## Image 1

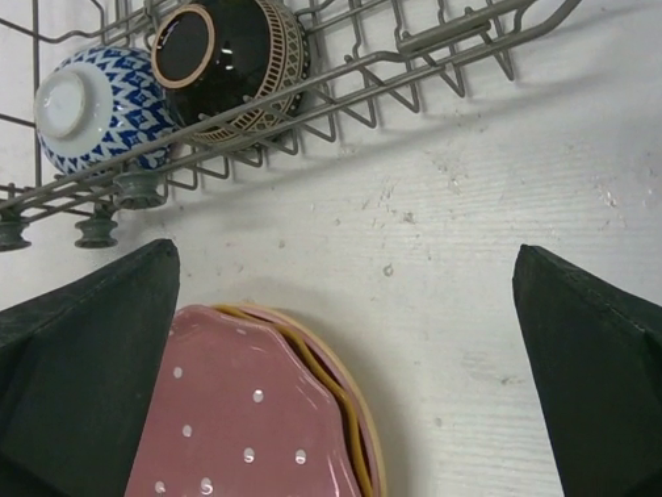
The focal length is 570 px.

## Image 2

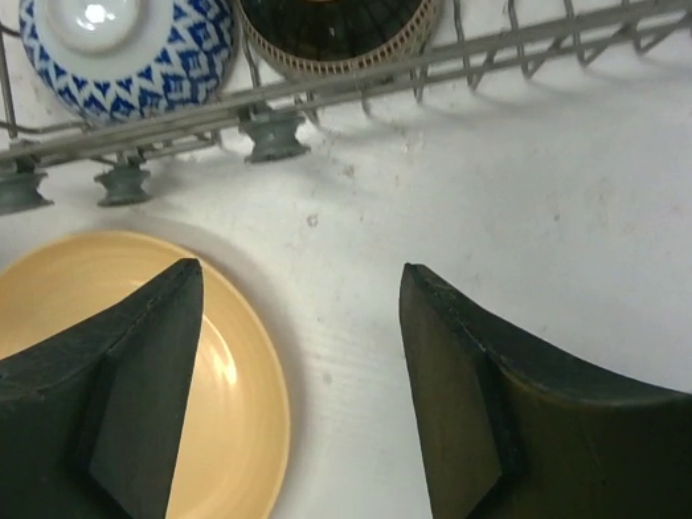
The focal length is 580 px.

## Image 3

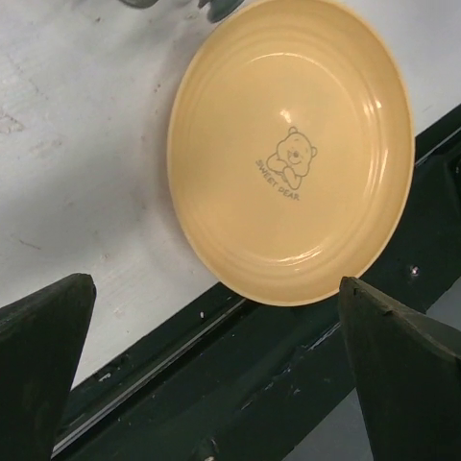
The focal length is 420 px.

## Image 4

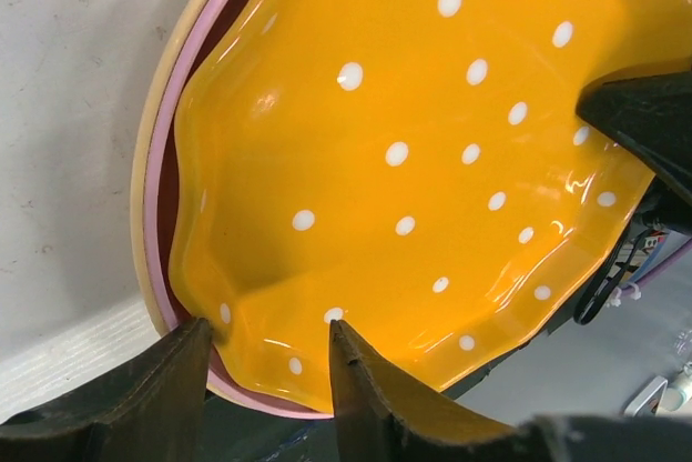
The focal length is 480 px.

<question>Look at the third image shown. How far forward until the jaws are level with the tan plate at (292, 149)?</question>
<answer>Along the gripper's pointing direction, the tan plate at (292, 149) lies ahead of the fingertips by 15.1 centimeters.</answer>
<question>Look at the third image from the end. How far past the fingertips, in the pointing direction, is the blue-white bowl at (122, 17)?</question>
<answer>For the fingertips to be even with the blue-white bowl at (122, 17), the arm must advance 15.8 centimeters.</answer>
